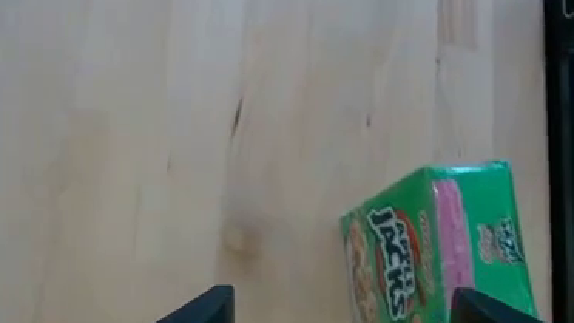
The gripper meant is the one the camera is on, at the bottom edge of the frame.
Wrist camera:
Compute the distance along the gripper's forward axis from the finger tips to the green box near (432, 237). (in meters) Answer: 0.096 m
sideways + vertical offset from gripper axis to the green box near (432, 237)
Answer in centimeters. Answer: 4.7 cm to the right; 2.1 cm down
